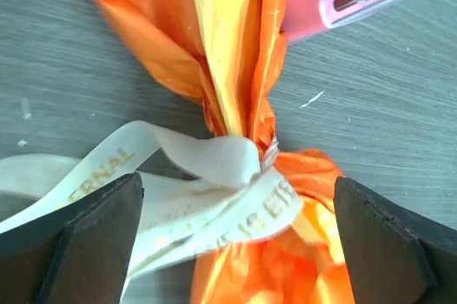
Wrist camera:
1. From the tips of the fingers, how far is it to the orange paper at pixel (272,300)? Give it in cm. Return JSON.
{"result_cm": 11.7}
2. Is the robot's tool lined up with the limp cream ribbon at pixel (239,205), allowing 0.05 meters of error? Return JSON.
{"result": true}
